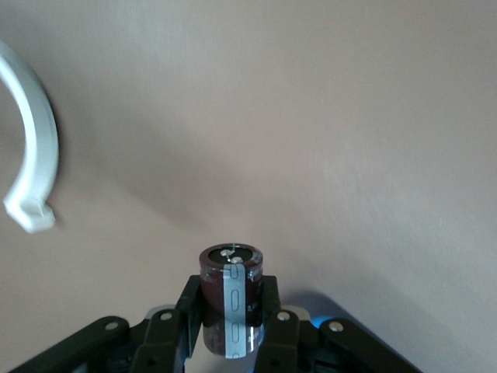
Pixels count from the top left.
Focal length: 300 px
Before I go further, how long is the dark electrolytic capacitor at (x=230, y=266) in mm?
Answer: 52 mm
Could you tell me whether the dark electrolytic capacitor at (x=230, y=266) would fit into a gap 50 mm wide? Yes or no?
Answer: yes
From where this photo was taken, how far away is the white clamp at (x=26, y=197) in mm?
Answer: 231 mm
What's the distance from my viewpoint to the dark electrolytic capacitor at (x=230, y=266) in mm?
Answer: 129 mm
